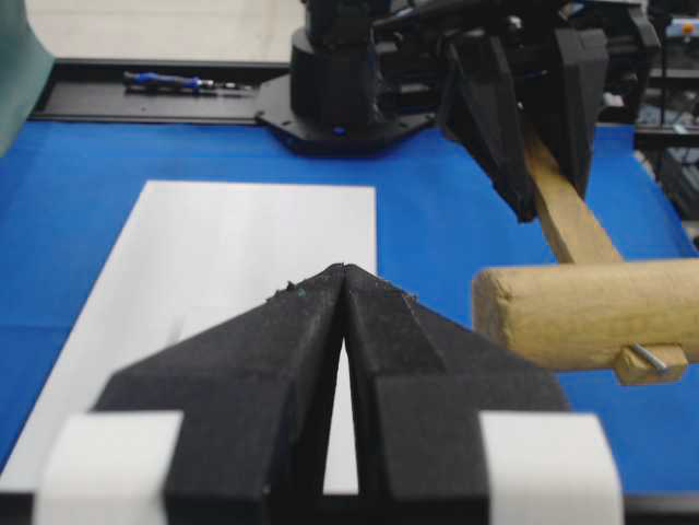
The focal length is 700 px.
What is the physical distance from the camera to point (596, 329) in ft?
0.718

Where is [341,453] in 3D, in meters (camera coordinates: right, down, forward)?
(0.002, 0.117, 0.421)

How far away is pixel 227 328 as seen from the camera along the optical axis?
114 mm

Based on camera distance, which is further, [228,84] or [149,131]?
[228,84]

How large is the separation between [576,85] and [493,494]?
26.7 centimetres

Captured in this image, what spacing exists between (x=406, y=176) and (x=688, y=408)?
1.119 feet

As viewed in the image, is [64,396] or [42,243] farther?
[42,243]

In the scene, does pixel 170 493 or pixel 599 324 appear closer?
pixel 170 493

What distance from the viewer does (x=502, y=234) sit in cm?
61.9

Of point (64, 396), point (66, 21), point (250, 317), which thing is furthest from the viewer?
point (66, 21)

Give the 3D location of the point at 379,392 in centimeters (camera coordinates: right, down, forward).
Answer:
(0.5, 1.5, 8.1)

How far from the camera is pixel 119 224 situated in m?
0.619

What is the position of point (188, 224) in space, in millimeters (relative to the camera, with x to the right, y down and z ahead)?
(-133, -31, 617)

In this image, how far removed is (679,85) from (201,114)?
59.5cm

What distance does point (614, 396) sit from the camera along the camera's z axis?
46.6 centimetres

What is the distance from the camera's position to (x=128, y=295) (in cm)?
53.7

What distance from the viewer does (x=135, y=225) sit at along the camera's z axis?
2.017 ft

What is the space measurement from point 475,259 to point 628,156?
0.880 ft

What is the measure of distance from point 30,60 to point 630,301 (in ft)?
2.640

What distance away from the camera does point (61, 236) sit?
1.978ft

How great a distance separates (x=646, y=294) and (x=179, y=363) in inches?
6.83

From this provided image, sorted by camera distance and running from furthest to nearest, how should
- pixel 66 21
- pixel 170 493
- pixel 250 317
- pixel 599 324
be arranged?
1. pixel 66 21
2. pixel 599 324
3. pixel 250 317
4. pixel 170 493

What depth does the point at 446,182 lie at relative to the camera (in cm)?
69.0
